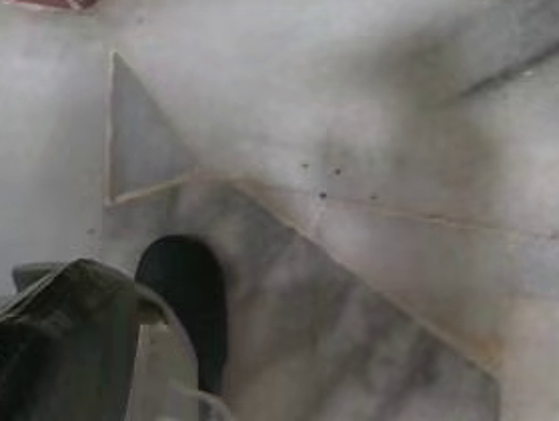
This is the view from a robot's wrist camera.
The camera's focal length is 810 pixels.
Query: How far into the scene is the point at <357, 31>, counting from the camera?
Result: 62.4 centimetres
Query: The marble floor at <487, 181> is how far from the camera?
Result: 62.3 centimetres
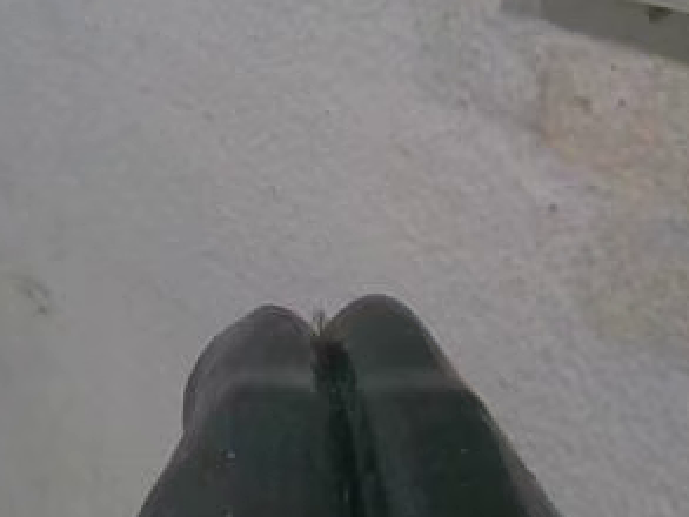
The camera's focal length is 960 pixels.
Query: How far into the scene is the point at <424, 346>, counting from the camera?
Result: 8.8 centimetres
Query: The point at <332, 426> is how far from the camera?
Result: 7.3 centimetres
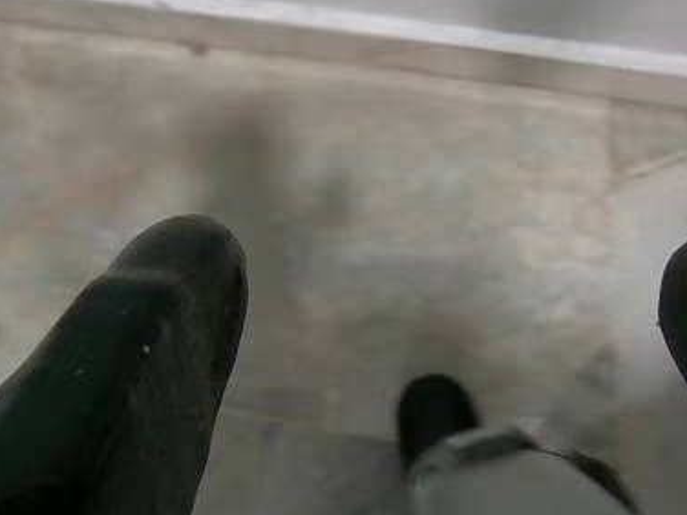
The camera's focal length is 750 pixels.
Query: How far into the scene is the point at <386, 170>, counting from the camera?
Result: 65.6 centimetres
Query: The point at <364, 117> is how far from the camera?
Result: 65.9 centimetres
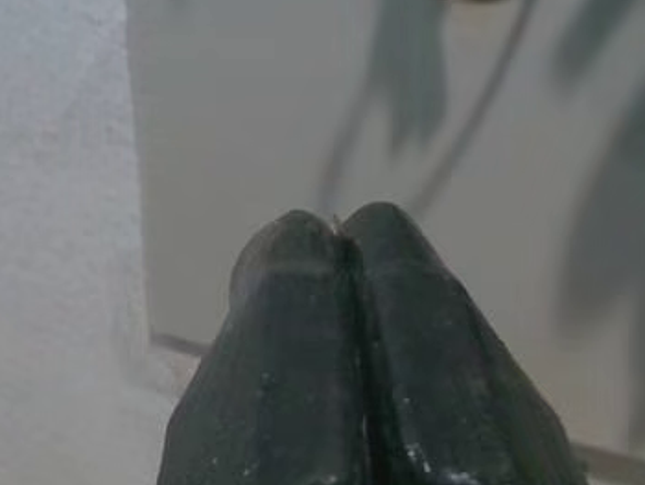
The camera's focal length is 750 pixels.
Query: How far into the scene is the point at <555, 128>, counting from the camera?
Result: 16.8 centimetres
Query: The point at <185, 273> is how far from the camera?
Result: 24.5 centimetres
